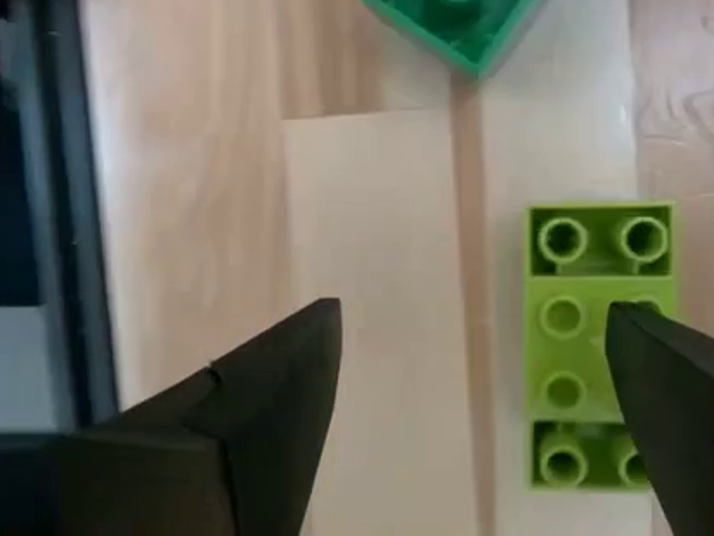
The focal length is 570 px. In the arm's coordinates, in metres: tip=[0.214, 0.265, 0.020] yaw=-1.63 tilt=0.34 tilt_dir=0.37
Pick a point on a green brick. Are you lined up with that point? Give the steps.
Green brick: pixel (598, 247)
Going straight down, the gripper lands at: (484, 293)
Offset right in the image ~ 0.025 m
Offset up in the image ~ 0.014 m
Image right, in the arm's axes = (cos(yaw), sin(yaw)) = (cos(-1.63), sin(-1.63)) = (-0.059, -0.998)
Image up, in the arm's axes = (-sin(yaw), cos(yaw)) = (0.998, -0.059)
Move = offset right * image right + offset up * image up = 0.025 * (-0.059, -0.998) + 0.014 * (0.998, -0.059) = (0.012, -0.026) m
New position = tip + move = (0.214, 0.265) + (0.012, -0.026) = (0.226, 0.239) m
Distance to move = sqrt(0.012**2 + (-0.026)**2) = 0.029 m
Lined up (within 0.02 m)? 0.029 >= 0.02, so no
